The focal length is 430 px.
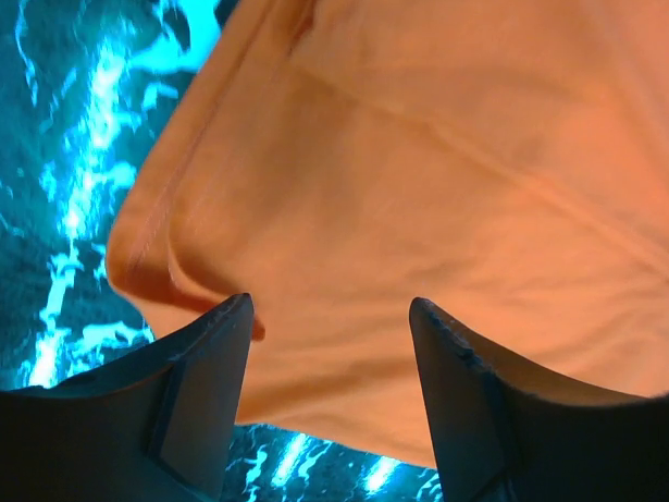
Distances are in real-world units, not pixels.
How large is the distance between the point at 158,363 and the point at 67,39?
0.12 m

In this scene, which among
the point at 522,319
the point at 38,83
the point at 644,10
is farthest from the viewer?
the point at 522,319

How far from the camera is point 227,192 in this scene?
17.7 cm

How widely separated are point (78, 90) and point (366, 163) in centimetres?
11.1

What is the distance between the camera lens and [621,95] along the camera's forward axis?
0.19m

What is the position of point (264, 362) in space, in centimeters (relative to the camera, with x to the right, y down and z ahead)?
(-3.6, 5.8, 22.1)

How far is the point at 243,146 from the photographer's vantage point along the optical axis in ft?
0.55

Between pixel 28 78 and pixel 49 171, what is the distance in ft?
0.11

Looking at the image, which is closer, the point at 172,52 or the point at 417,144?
the point at 172,52

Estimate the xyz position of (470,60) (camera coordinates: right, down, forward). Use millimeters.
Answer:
(54, -76, 168)

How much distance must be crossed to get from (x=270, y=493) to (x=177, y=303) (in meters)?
0.17

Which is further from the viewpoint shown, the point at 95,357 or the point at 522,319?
the point at 522,319

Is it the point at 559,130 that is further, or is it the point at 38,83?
the point at 559,130

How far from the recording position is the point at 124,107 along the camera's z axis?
15.3cm

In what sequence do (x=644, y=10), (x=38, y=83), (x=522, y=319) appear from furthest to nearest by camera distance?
(x=522, y=319), (x=644, y=10), (x=38, y=83)

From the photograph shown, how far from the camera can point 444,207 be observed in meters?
0.20

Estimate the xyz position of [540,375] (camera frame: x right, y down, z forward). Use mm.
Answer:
(40, 24, 81)

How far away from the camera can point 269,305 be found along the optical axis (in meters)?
0.21

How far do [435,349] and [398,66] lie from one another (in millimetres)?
107

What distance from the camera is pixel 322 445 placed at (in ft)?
0.88

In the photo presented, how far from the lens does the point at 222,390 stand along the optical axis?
0.377ft

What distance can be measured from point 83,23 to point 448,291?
0.637 ft

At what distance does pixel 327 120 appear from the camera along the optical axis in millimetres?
171
